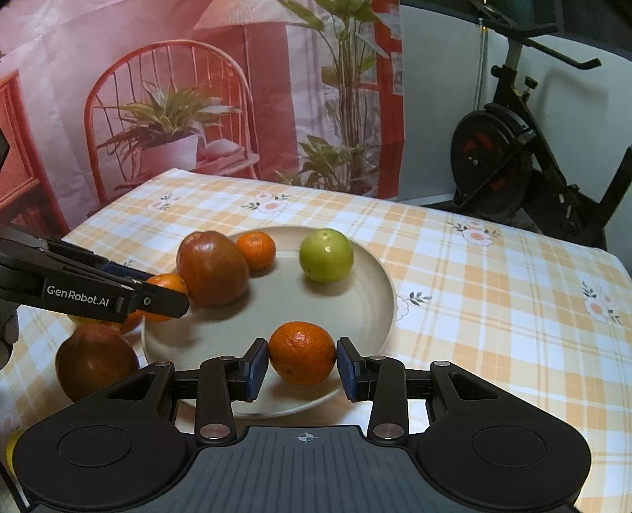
How wide does the hand have to open to take the green fruit at (326,255)?
Answer: About 44 mm.
The green fruit at (326,255) and the mandarin at (301,349): which of them is farther from the lens?
Answer: The green fruit.
